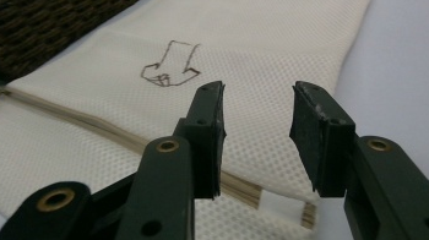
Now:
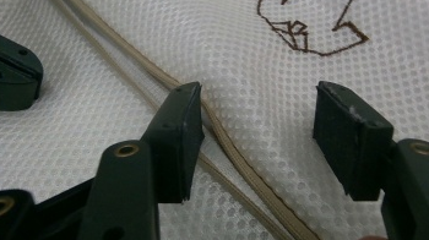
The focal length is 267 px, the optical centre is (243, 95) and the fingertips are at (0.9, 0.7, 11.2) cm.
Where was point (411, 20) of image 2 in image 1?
[221, 59]
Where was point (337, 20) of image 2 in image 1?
[184, 68]
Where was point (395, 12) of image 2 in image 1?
[212, 58]
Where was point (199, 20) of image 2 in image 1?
[111, 91]
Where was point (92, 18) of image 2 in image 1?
[41, 102]
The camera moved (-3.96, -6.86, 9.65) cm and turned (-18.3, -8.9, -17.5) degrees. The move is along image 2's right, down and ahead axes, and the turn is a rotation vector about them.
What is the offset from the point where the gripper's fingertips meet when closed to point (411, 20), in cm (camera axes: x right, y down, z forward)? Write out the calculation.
In image 1: (221, 59)
Lens distortion: small
Without the rotation = (221, 59) rotated by (18.3, 8.9, 17.5) degrees = (289, -33)
Parallax in x = 289 - 411 = -122 px
Pixels from centre = 289 - 243 = 46 px
Depth = (focal length × move right - pixels from centre × move ahead) / parallax = (267 × (-3.96) - 46 × 9.65) / (-122) = (-1057.32 - 443.9) / (-122) = -1501.22 / (-122) = 12.3 cm
Right of the camera = (x - centre x) × depth / focal length = (411 - 243) × 12.3 / 267 = 7.7 cm
Down from the camera = (y - centre y) × depth / focal length = (20 - 95) × 12.3 / 267 = -3.5 cm
Offset = (right, down, depth) - fingertips = (7.7, -3.5, 12.3) - (0.9, 0.7, 11.2) = (6.8, -4.2, 1.1) cm
Between the fingers? no
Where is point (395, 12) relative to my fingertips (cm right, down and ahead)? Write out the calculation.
In image 1: (212, 58)
Lens distortion: small
Without the rotation = (212, 58) rotated by (18.3, 8.9, 17.5) degrees = (280, -37)
Parallax in x = 280 - 395 = -115 px
Pixels from centre = 280 - 243 = 37 px
Depth = (focal length × move right - pixels from centre × move ahead) / parallax = (267 × (-3.96) - 37 × 9.65) / (-115) = (-1057.32 - 357.05) / (-115) = -1414.37 / (-115) = 12.3 cm
Right of the camera = (x - centre x) × depth / focal length = (395 - 243) × 12.3 / 267 = 7.0 cm
Down from the camera = (y - centre y) × depth / focal length = (12 - 95) × 12.3 / 267 = -3.8 cm
Offset = (right, down, depth) - fingertips = (7.0, -3.8, 12.3) - (0.9, 0.7, 11.2) = (6.1, -4.5, 1.1) cm
Between the fingers? no
